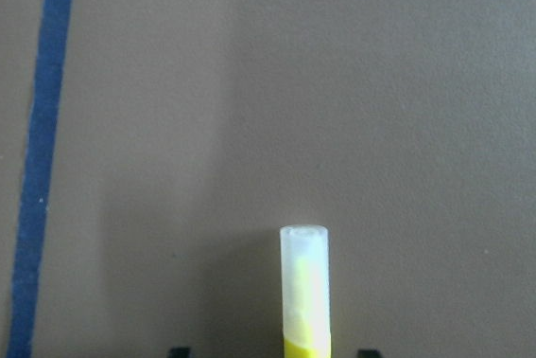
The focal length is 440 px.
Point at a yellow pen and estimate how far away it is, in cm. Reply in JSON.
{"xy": [305, 295], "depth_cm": 14.2}
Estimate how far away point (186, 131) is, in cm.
15.2
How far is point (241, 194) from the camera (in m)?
0.15
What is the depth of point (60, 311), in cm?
15.6
